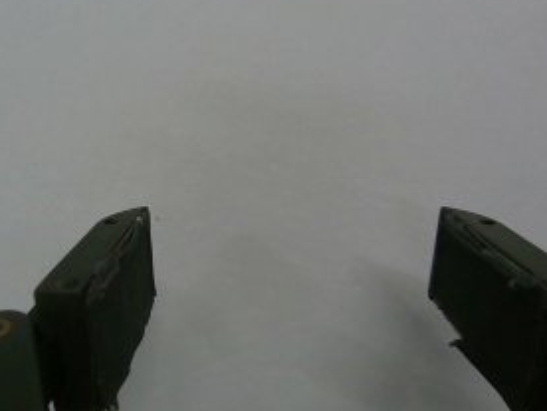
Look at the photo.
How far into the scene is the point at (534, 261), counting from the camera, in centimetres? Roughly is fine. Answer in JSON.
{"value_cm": 7}
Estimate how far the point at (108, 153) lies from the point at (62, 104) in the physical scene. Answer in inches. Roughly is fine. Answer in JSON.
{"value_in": 1}
